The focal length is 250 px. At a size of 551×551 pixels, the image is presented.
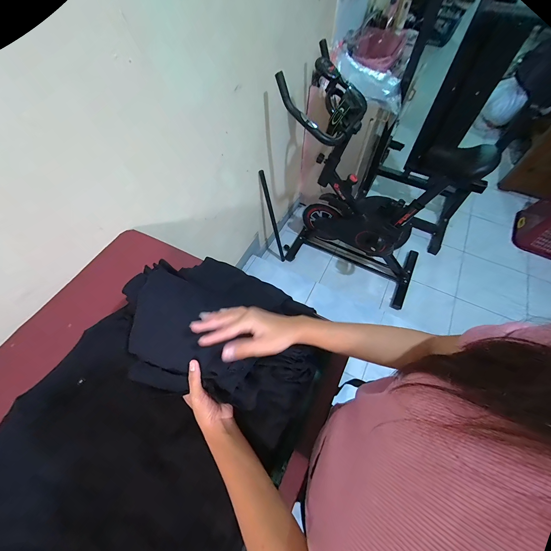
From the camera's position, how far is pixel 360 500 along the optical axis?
207 millimetres

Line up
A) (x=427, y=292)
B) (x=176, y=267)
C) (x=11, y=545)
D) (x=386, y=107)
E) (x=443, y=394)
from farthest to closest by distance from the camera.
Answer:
(x=427, y=292) → (x=386, y=107) → (x=176, y=267) → (x=11, y=545) → (x=443, y=394)

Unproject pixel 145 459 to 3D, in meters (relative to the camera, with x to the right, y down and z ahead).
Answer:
(-0.190, 0.267, 0.370)

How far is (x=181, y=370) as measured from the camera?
37.6 centimetres

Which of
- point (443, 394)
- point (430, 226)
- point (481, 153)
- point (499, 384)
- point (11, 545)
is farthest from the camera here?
point (430, 226)

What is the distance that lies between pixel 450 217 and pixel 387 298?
864 mm

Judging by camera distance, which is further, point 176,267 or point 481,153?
point 481,153

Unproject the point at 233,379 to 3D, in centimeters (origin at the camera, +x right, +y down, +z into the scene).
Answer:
(-6.0, 15.0, 36.8)

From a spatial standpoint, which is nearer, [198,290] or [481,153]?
[198,290]

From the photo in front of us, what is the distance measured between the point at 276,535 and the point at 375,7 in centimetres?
253.4

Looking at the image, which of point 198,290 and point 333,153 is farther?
point 333,153

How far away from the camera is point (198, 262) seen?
62.9 cm

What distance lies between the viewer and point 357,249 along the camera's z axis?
162.5 centimetres

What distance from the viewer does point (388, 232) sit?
140.4 centimetres

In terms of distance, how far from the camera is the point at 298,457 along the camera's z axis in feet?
1.412

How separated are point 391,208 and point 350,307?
0.541 meters

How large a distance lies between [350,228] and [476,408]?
1.392 metres

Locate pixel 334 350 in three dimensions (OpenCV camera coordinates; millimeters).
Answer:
(84, 108, 366)

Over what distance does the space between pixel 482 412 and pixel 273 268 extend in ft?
4.188

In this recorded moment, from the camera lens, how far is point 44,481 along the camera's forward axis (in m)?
0.346

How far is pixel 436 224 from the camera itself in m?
1.847

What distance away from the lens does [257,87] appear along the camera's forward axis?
38.84 inches

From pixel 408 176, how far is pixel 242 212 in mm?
1262
